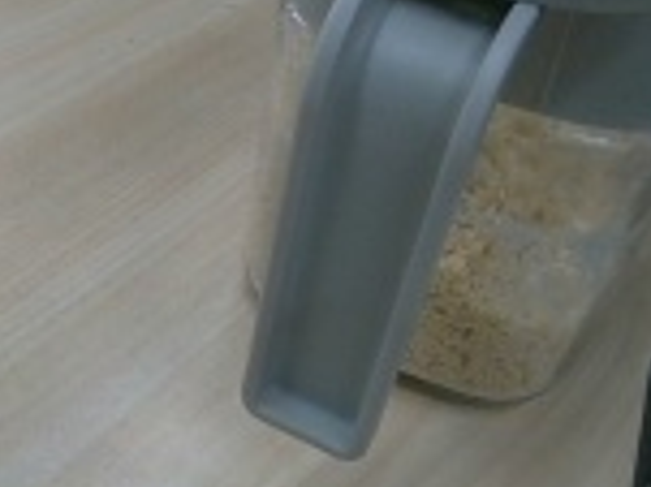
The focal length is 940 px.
the spot at pixel (x=351, y=2)-the spot at pixel (x=648, y=144) closer to camera	spot at pixel (x=351, y=2)
the spot at pixel (x=131, y=295) range from camera (cm)	19.7
camera range to the spot at pixel (x=131, y=84) (cm)	25.4
point-to-point distance the spot at pixel (x=131, y=295)–the spot at pixel (x=648, y=144) (cm)	10.5
